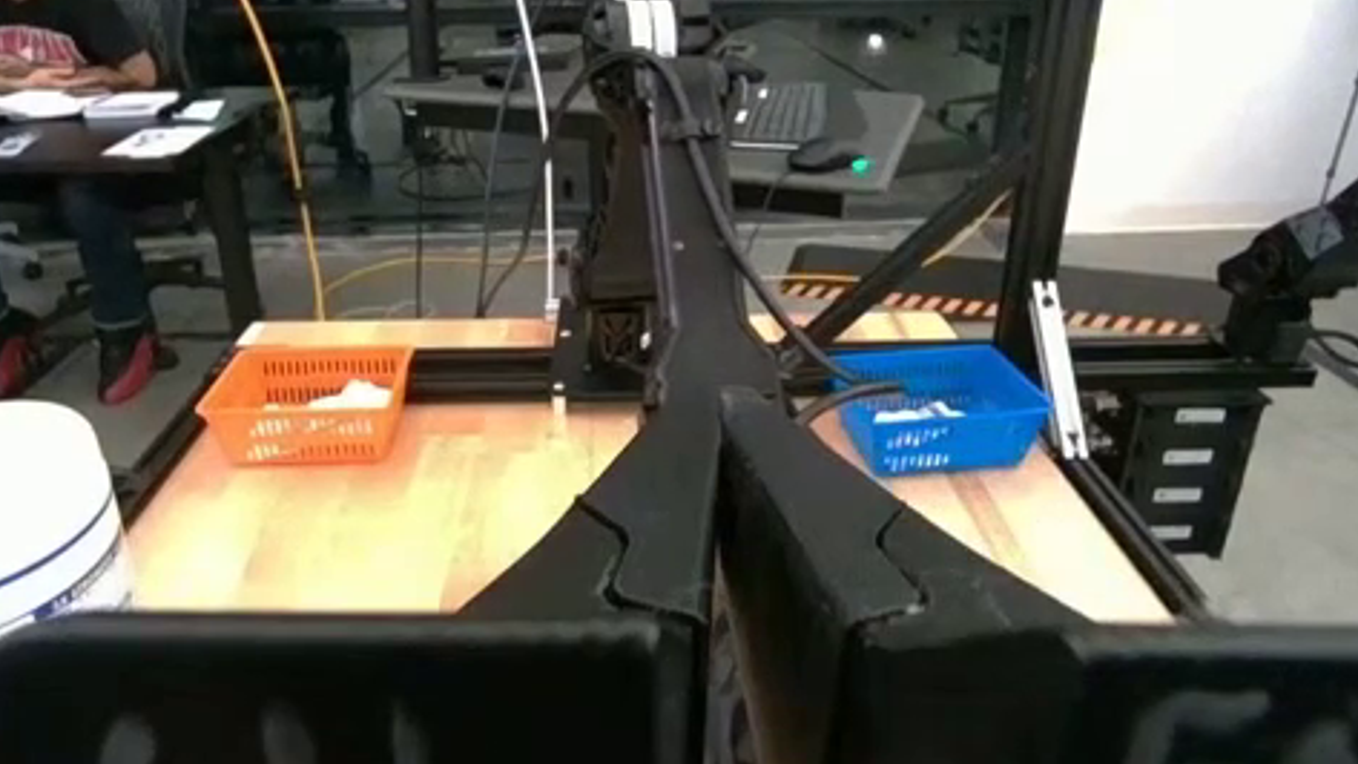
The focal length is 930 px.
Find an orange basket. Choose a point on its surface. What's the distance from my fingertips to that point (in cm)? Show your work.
Where the fingertips would meet: pixel (717, 430), depth ~ 11.0 cm
Orange basket: pixel (268, 429), depth ~ 74.6 cm
Forward = object depth - fingertip depth = 74.6 - 11.0 = 63.6 cm
Right of the fingertips ~ -30.2 cm
Down from the fingertips ~ 11.1 cm
Distance = sqrt(forward**2 + right**2 + down**2) = sqrt(63.6**2 + (-30.2)**2 + 11.1**2) = 71.3 cm
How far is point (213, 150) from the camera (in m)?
2.032
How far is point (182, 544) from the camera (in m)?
0.660
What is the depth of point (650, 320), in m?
0.816
